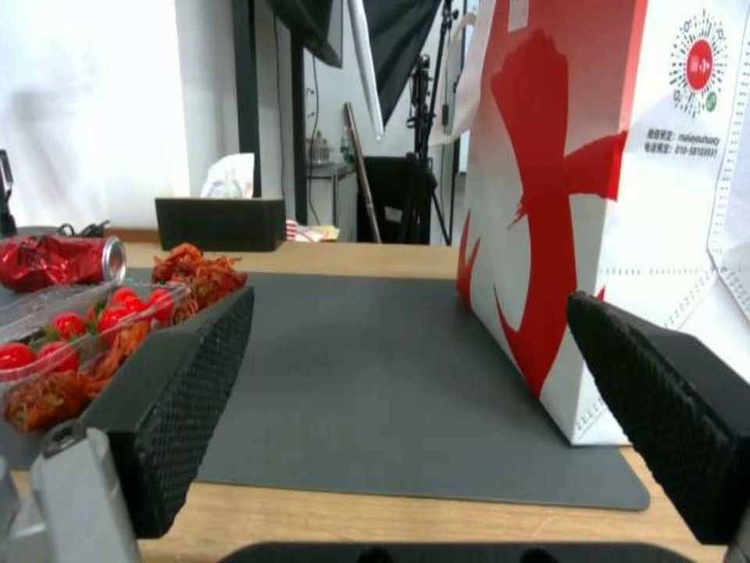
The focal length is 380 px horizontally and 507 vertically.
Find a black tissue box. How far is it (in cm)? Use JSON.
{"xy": [219, 225], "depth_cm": 74.4}
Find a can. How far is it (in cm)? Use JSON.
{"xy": [35, 263], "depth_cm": 49.8}
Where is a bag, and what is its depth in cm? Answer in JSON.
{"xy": [608, 181], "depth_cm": 22.5}
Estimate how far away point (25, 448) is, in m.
0.257
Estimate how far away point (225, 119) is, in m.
0.965
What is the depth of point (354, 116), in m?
2.791
